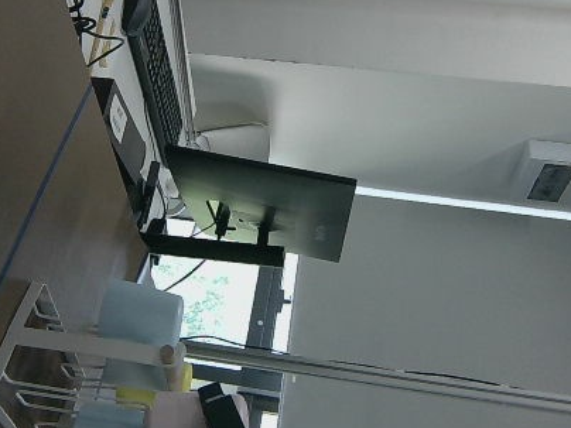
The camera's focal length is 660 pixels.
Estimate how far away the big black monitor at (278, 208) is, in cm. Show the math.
True size ≈ 30.9 cm
Edge pixels: (179, 190), (346, 221)
Size in pixels = √((346 − 179)² + (221 − 190)²) = 170 px
Distance = focal length × true size ÷ size in pixels = 660 × 30.9 ÷ 170 = 120.0 cm
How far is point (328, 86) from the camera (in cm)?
250.0
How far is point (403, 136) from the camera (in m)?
2.642
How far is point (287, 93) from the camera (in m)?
2.569
